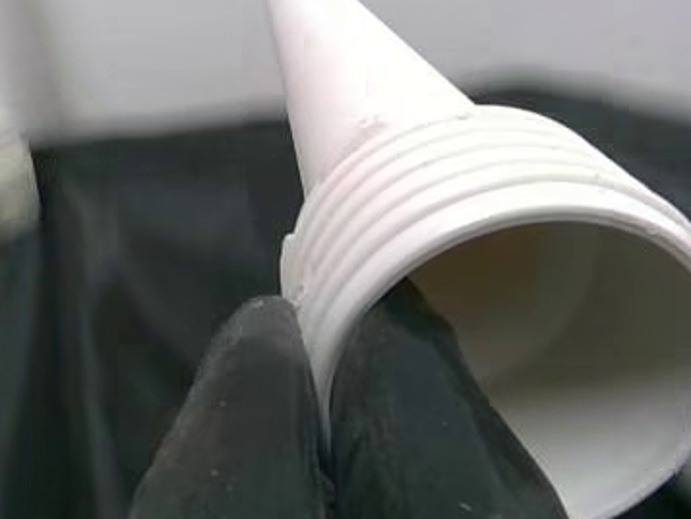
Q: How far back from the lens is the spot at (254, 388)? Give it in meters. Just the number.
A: 0.07
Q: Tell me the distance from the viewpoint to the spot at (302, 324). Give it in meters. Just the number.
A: 0.08
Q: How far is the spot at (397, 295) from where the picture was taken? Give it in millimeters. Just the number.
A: 79
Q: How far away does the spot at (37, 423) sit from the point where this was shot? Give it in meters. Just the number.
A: 0.27
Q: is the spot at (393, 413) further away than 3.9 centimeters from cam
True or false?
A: True
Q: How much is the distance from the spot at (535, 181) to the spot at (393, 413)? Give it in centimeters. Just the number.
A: 3
